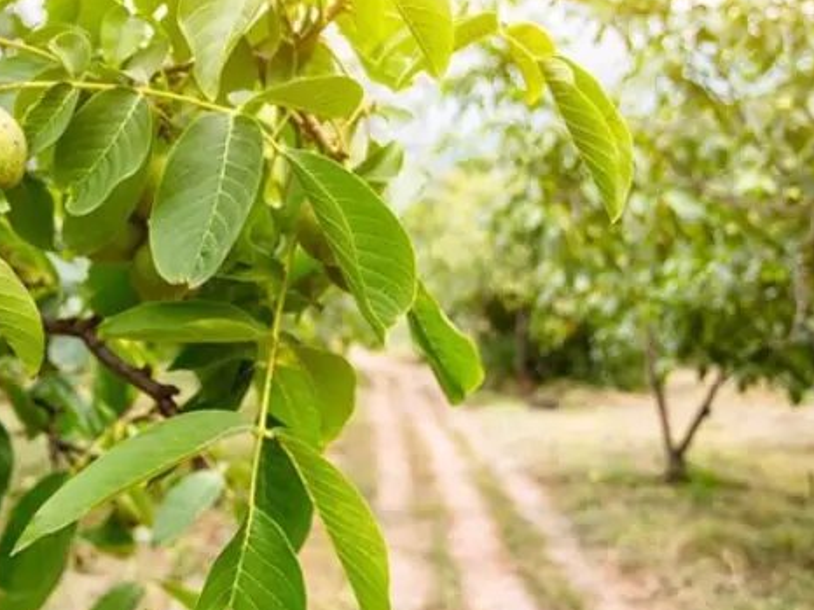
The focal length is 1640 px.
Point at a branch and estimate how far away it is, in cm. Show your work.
Location: (117, 362)
Edges: (49, 318), (179, 409)
Apparent size = √((179 - 49)² + (409 - 318)²) = 159 px
True size ≈ 8.9 cm
Distance = focal length × true size / apparent size = 1640 × 8.9 / 159 = 91.8 cm
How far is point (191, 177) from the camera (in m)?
0.786
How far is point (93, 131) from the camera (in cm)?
81.5
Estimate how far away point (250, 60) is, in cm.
88.9
